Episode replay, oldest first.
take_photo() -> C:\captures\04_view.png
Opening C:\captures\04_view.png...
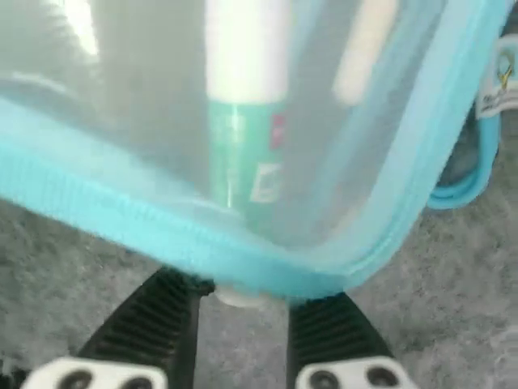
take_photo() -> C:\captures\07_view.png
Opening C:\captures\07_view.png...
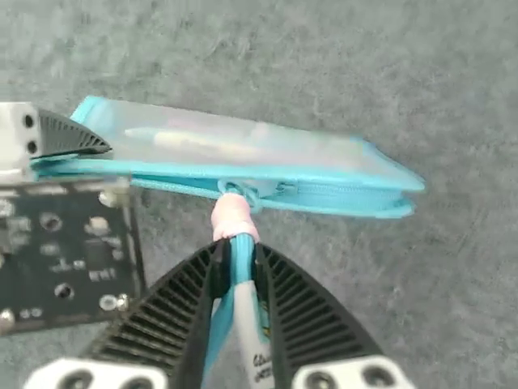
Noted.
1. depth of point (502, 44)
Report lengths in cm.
33.3 cm
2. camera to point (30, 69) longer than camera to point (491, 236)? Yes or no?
no
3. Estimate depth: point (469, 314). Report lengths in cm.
32.4 cm
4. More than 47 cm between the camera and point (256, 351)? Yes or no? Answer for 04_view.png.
no
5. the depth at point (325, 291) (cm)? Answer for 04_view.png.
10.0 cm
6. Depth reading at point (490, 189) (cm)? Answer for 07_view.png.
32.8 cm
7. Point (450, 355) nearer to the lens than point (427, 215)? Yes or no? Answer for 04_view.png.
no
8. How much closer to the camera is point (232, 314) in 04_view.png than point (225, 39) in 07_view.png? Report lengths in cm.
6.9 cm
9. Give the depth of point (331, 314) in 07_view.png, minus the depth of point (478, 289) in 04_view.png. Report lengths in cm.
-12.3 cm
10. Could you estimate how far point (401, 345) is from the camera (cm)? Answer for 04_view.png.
23.6 cm
